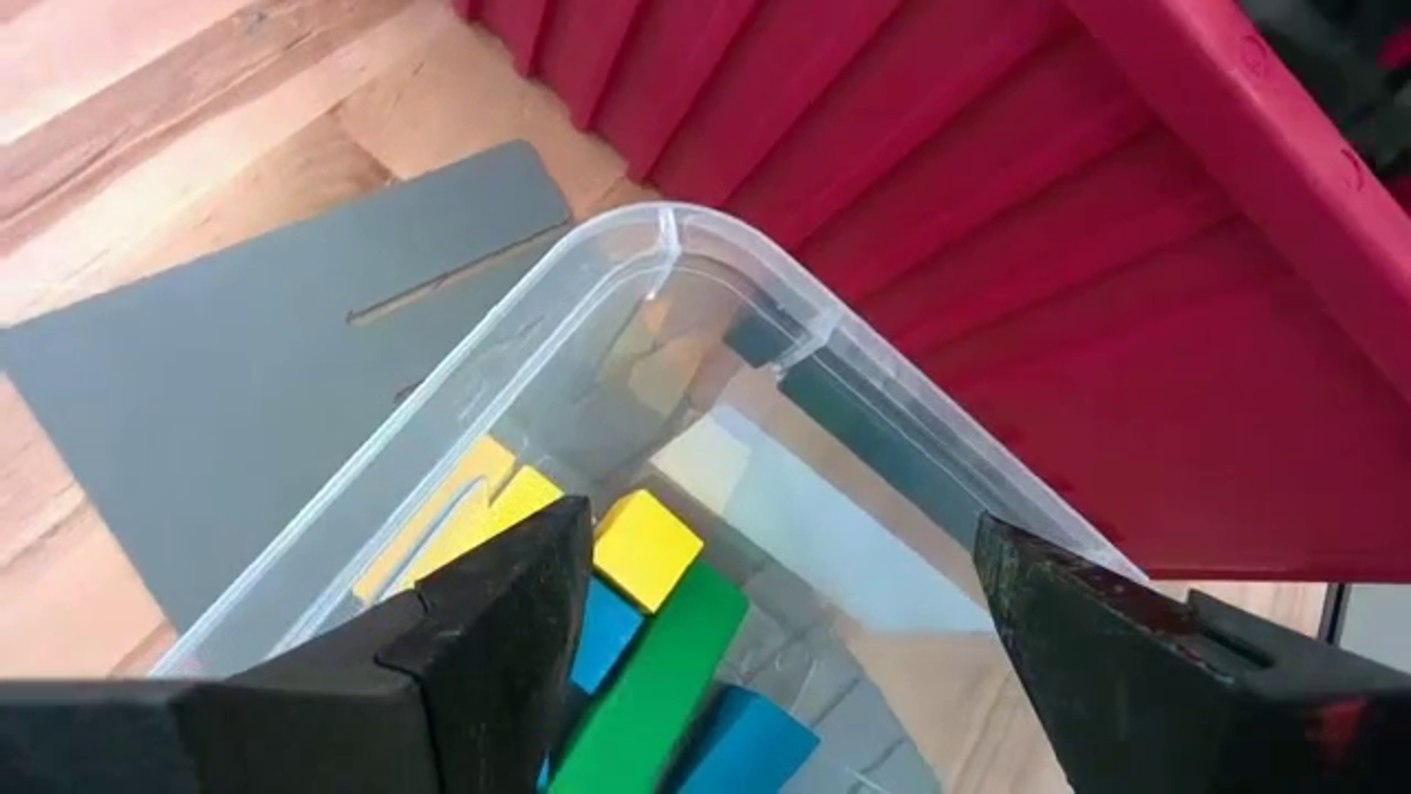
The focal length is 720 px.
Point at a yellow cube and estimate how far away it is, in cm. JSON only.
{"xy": [649, 543], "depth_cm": 23.3}
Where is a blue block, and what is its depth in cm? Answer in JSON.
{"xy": [757, 742], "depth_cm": 24.2}
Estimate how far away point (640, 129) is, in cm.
26.9
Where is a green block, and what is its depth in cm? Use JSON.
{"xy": [640, 717], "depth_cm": 22.7}
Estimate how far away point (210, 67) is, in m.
0.259
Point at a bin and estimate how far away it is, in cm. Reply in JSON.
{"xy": [766, 393], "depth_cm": 17.3}
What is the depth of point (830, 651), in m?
0.307
